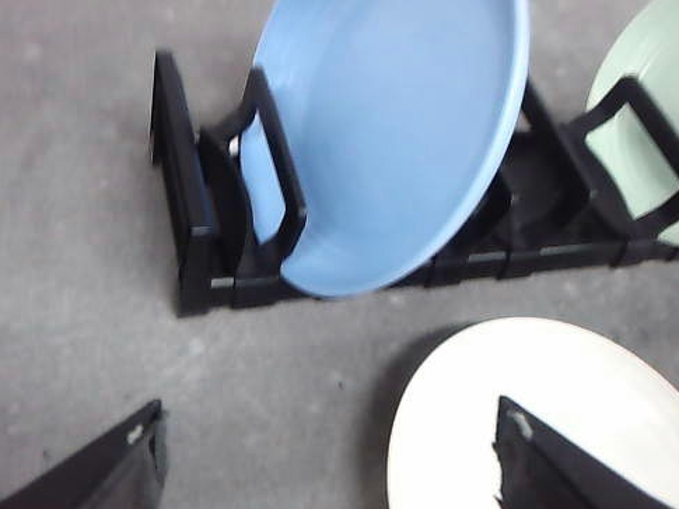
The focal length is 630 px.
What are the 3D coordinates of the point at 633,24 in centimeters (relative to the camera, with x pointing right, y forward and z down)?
(21.6, 47.7, -16.9)

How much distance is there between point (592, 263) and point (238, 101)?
270mm

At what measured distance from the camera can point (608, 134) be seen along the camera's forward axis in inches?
18.79

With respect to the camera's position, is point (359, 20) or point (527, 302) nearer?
point (359, 20)

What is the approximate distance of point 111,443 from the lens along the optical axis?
10.4cm

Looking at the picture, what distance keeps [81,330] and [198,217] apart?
0.312ft

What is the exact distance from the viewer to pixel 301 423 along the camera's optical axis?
1.077ft

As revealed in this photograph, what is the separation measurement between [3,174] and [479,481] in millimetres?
313

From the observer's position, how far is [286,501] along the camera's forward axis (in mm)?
304

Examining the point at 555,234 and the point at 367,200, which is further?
the point at 555,234

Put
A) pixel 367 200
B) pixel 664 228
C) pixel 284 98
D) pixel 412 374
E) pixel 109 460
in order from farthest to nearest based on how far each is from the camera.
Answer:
pixel 664 228 > pixel 284 98 > pixel 412 374 > pixel 367 200 > pixel 109 460

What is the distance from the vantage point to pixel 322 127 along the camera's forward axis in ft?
1.214

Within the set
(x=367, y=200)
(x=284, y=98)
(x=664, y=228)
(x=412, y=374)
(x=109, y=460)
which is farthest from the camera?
(x=664, y=228)

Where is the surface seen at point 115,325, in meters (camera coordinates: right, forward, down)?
(-0.117, 0.329, 0.037)

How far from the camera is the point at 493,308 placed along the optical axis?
0.406 metres

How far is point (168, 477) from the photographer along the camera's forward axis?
295 millimetres

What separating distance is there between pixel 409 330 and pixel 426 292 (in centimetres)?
3.1

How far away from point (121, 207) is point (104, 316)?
0.072 m

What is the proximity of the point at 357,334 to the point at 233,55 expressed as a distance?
236mm

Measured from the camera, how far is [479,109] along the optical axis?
0.272 metres

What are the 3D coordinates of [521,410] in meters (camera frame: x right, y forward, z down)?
(0.035, 0.122, 0.030)

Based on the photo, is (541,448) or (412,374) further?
(412,374)

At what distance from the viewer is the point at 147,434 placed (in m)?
0.109
